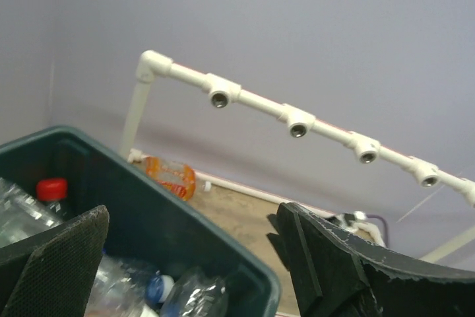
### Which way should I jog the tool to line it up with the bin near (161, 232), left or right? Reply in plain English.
With respect to the fingers, the bin is located on the left.

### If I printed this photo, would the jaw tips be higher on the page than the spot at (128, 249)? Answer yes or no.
Yes.

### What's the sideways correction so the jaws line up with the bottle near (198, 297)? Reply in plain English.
To line the gripper up with the bottle near (198, 297), it needs to move 0.8 cm to the left.

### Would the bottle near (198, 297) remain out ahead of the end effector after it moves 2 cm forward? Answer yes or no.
No

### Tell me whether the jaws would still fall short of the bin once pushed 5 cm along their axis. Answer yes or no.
Yes

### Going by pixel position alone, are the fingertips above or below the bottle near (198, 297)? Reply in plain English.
In the shot, the fingertips are above the bottle near (198, 297).

